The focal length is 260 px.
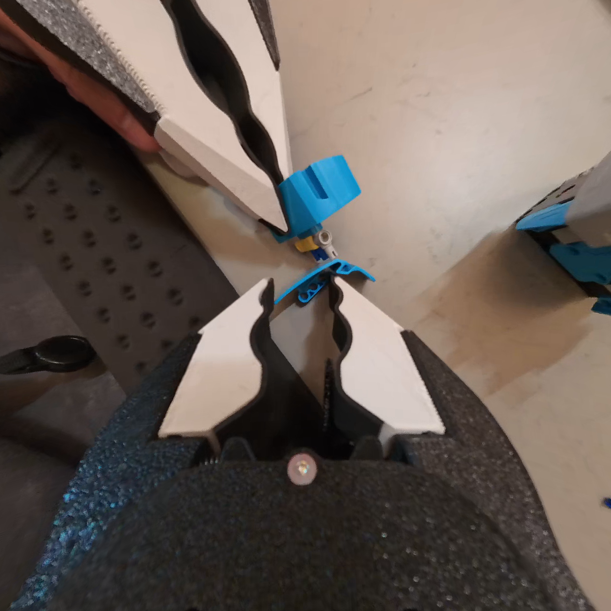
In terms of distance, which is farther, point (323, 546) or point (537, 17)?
point (537, 17)

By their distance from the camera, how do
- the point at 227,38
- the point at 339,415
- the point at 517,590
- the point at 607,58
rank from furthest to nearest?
the point at 607,58
the point at 227,38
the point at 339,415
the point at 517,590

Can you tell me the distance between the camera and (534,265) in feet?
0.46

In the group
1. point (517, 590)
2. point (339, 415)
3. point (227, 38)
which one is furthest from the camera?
point (227, 38)

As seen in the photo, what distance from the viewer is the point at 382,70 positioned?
14.7 centimetres

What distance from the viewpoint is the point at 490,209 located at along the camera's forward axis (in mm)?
142

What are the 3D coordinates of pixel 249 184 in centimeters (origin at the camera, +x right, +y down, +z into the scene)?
(-2.4, -5.2, 11.0)

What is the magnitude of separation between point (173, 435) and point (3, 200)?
22.4cm

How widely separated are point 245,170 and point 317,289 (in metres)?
0.07

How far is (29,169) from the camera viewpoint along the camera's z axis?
0.543 ft

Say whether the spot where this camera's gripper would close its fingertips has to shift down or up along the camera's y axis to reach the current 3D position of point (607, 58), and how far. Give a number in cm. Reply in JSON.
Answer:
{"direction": "up", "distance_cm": 10.9}

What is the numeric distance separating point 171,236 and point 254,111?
8.9 centimetres

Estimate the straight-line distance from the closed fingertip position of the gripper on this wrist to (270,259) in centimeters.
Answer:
2.9

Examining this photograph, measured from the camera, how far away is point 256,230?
0.540 ft

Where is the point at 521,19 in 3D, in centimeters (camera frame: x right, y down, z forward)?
(11.3, -14.9, 13.4)

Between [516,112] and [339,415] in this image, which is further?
[516,112]

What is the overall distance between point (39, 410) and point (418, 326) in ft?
0.91

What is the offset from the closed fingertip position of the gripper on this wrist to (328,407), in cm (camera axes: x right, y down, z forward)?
(1.6, 8.0, 1.1)

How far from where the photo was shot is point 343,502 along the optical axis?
0.05 m

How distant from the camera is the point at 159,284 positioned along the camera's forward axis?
156 mm

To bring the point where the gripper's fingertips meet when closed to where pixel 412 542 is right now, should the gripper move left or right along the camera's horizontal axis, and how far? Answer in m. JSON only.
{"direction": "right", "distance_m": 0.018}

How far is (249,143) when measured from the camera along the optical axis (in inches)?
4.67

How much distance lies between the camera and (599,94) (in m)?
0.13

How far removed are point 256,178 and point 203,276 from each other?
73 mm

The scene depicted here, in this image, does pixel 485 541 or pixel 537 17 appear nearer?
pixel 485 541

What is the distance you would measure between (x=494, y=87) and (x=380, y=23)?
7.4 centimetres

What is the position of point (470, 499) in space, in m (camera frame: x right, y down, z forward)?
(0.032, 0.038, 0.050)
